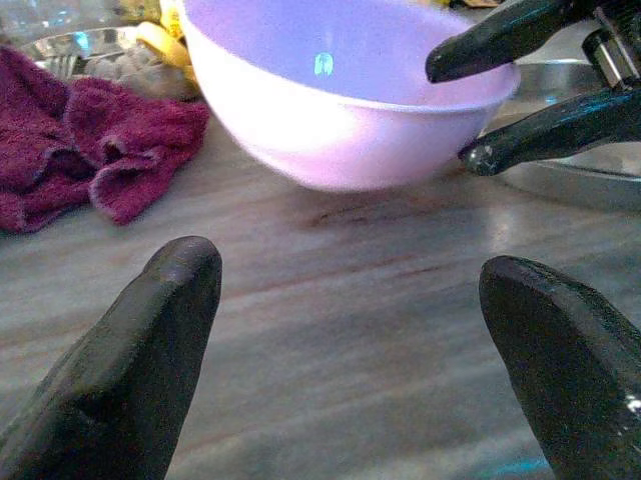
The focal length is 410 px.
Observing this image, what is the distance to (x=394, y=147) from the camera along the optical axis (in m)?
0.138

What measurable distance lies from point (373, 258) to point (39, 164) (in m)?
0.168

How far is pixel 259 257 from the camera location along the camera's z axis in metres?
0.172

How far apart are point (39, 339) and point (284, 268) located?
0.302 feet

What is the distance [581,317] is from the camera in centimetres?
6.8

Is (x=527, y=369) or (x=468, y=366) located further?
(x=468, y=366)

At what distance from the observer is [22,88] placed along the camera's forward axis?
0.217 m

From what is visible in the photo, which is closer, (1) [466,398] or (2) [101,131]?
(1) [466,398]

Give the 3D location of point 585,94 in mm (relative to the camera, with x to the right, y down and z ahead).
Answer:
(99, -56, 153)

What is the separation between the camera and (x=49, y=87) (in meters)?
0.220

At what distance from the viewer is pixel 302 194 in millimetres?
208

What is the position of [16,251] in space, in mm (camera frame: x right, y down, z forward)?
(-140, 5, 180)

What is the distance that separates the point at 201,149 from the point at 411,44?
0.138m

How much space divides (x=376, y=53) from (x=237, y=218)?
0.126 m

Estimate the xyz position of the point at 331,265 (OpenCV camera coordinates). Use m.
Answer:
(0.002, 0.011, 0.166)

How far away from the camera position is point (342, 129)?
13.2 centimetres

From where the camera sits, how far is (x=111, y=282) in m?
0.163

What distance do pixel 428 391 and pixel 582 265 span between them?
8.8cm

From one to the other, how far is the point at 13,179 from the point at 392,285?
183 mm

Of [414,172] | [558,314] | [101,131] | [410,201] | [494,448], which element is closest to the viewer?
[558,314]

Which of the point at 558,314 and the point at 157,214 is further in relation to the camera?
the point at 157,214

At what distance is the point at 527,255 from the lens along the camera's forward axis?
0.166 m

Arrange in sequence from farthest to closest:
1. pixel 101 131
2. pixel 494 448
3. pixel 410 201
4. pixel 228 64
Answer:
pixel 101 131, pixel 410 201, pixel 228 64, pixel 494 448
